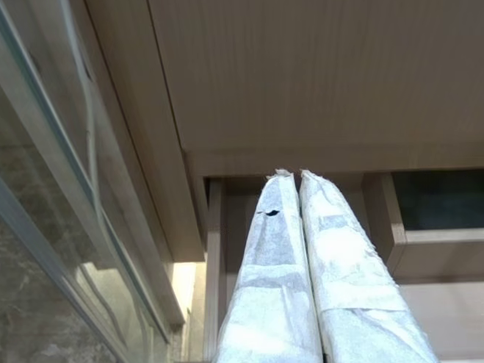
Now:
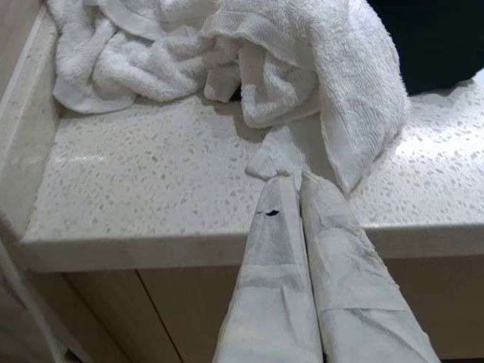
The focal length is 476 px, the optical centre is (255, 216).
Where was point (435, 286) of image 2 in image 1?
[405, 3]
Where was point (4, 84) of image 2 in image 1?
out of view
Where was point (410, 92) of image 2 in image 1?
out of view
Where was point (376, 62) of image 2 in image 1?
out of view
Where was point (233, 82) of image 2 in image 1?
out of view
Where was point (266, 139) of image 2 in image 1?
out of view
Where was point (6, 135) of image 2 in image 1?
out of view
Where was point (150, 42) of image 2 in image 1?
out of view
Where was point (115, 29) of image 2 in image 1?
out of view
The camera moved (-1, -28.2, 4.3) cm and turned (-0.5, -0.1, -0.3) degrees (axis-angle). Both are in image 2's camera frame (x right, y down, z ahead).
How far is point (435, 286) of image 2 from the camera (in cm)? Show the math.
In image 1: (405, 3)
Lens distortion: small
With the camera's turn undone = (405, 3) rotated by (0.5, 0.1, 0.3) degrees = (408, -1)
Disparity in y = -1 − 286 = -287 px
Pixels from centre = -1 − 216 = -217 px
Depth = (focal length × move down − pixels from centre × move ahead) / disparity = (476 × (-28.2) − (-217) × 4.3) / (-287) = (-13423.2 − (-933.1)) / (-287) = -12490.1 / (-287) = 43.5 cm
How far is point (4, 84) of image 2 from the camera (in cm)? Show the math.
In image 1: out of view, so can't triangulate
Depth by eye ≈ 30.9 cm
